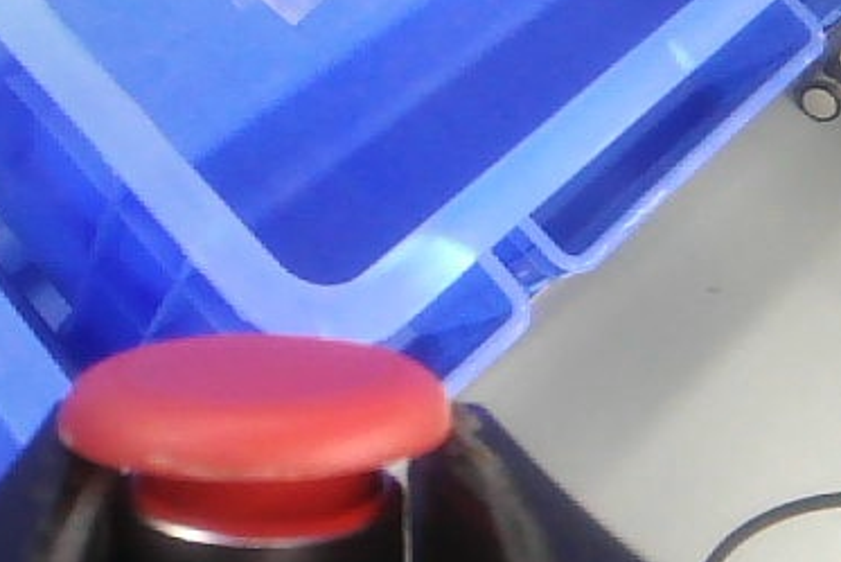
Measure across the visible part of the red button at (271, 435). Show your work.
Physical span ≈ 3.1 cm
Edge pixels: (62, 435), (445, 435)
Span in the image = 445 - 62 = 383 px
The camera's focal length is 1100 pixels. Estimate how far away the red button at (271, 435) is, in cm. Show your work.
Depth = focal length × physical span / span in the image = 1100 × 3.1 / 383 = 8.9 cm
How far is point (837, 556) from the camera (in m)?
1.32
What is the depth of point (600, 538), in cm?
7.5
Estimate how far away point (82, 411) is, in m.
0.09
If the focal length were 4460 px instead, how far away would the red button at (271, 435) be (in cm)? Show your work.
Depth = focal length × physical span / span in the image = 4460 × 3.1 / 383 = 36.1 cm
